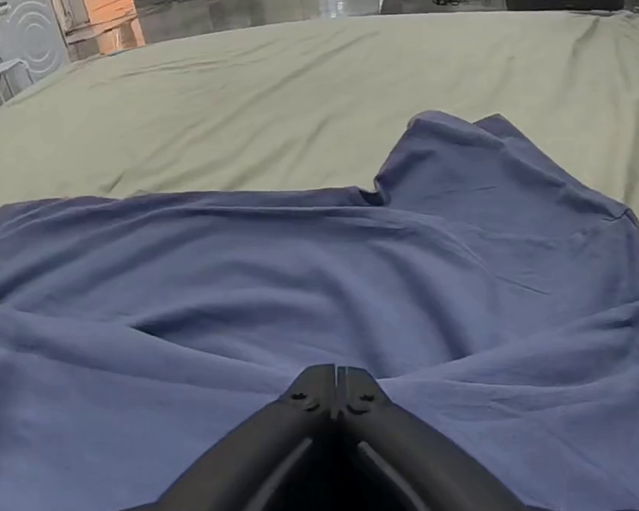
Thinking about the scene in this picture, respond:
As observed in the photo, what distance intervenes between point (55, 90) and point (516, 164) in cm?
109.4

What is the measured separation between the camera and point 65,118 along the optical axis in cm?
71.0

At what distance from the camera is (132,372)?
257mm

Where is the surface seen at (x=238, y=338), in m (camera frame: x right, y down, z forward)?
(-0.051, 0.053, 0.270)

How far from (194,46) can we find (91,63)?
1.284 feet

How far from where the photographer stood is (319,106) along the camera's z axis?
21.03 inches

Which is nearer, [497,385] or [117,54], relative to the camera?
[497,385]

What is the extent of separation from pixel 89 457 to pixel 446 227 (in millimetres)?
278

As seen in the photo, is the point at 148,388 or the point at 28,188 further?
the point at 28,188

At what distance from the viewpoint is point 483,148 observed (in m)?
0.364

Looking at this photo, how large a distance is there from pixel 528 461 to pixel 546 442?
1.3cm

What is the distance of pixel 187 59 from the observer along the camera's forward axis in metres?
0.857

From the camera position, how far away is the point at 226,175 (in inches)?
17.01

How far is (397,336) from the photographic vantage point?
0.247 m

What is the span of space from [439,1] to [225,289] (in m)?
3.538

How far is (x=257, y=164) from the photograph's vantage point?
43.7 cm

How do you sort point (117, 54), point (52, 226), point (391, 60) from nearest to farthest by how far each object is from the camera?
point (52, 226) < point (391, 60) < point (117, 54)

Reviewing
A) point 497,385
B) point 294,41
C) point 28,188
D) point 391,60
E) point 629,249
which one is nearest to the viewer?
point 497,385

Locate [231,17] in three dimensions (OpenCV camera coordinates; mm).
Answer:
(-1005, -2617, 4269)

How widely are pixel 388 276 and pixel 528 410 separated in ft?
0.412

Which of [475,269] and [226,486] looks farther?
[475,269]

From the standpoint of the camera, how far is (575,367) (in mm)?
196

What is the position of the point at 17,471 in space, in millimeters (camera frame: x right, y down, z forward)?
(-181, 138, 205)
